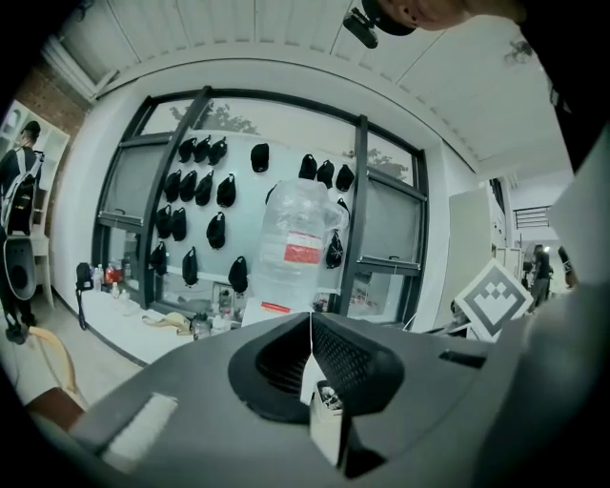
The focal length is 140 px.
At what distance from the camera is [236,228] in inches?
39.63

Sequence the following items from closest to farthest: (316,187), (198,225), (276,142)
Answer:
1. (316,187)
2. (198,225)
3. (276,142)

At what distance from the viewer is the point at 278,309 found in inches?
18.55

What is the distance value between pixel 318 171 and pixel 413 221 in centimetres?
109.6

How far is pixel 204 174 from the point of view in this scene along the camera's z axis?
3.091 feet

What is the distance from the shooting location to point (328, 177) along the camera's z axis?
111.7 centimetres

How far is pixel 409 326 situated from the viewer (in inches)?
48.49

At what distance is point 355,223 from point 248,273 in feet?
2.977

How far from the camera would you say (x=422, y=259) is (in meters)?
1.276

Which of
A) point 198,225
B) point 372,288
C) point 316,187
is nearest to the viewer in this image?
point 316,187

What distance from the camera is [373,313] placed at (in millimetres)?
1310

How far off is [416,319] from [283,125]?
2.337m

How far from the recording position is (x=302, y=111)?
113.3cm

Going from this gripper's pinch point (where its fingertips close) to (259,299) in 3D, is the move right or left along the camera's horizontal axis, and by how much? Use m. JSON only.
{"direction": "left", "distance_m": 0.182}

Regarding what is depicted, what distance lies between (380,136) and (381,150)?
0.646 ft

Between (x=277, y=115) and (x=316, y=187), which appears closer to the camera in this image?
(x=316, y=187)

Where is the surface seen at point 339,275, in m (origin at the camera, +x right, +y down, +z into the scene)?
(0.266, 0.279, 1.158)

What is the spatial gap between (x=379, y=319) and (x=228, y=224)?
1.706 m

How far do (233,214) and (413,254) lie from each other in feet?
5.653

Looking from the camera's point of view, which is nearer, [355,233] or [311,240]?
[311,240]

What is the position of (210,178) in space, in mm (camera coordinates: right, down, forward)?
(-752, -493, 935)

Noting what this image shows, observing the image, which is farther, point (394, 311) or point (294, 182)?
point (394, 311)

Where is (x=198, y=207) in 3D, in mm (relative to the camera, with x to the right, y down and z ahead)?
(-840, -271, 941)

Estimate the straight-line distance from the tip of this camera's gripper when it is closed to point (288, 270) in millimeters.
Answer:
359

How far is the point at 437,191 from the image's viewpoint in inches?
47.11

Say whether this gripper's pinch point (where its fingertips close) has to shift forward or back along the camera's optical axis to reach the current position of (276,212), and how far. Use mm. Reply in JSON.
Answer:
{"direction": "forward", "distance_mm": 365}

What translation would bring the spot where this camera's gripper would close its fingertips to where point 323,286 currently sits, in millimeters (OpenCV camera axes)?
(123, 308, 1035)
